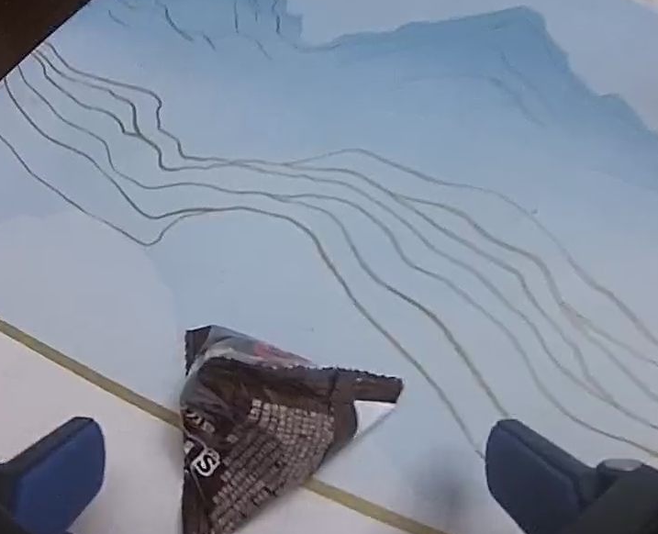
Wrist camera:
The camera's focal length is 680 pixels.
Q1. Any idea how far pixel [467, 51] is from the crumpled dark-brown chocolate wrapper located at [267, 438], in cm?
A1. 19.3

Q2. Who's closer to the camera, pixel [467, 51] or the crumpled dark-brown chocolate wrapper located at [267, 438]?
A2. crumpled dark-brown chocolate wrapper located at [267, 438]

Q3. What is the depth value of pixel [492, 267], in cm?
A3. 21.7

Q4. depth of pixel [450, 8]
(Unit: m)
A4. 0.297

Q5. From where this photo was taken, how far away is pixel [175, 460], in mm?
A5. 183

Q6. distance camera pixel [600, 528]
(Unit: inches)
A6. 3.0

